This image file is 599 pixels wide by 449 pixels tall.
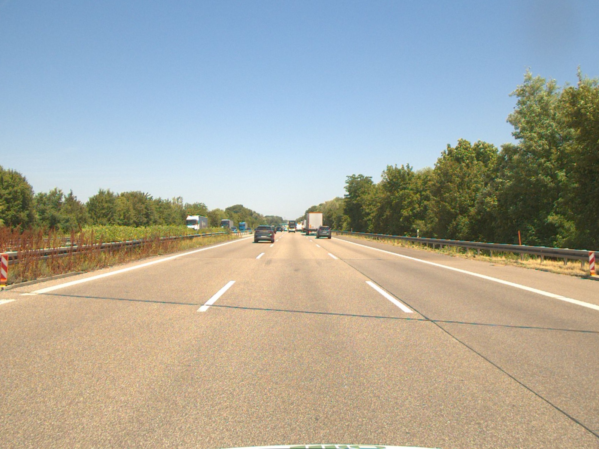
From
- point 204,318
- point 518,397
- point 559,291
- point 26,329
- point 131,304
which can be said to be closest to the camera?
point 518,397

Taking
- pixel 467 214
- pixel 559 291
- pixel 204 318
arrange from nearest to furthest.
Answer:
1. pixel 204 318
2. pixel 559 291
3. pixel 467 214

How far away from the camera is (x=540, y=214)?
3312 cm

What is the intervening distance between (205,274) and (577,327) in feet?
37.7

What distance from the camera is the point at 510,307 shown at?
11.4 metres

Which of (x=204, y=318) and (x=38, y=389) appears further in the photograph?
(x=204, y=318)

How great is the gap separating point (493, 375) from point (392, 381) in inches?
46.5

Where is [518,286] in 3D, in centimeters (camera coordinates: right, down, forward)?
(545, 147, 1499)

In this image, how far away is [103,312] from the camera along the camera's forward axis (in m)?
10.2

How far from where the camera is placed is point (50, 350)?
23.6 feet

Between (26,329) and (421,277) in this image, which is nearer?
(26,329)

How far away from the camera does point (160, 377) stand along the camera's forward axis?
5.92 meters

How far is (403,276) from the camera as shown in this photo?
17795mm

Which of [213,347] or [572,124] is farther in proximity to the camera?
[572,124]

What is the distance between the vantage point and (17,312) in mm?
10162

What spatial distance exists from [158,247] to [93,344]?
78.4ft

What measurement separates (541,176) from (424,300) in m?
22.0

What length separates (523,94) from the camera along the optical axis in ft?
127

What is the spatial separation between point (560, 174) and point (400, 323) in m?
23.6

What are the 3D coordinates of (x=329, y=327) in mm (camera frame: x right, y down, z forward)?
(445, 1453, 8932)

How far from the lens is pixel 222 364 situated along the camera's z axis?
6.48 m

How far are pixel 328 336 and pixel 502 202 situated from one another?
32.8 m

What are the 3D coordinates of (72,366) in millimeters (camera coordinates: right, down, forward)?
(-2393, 1424, 6393)
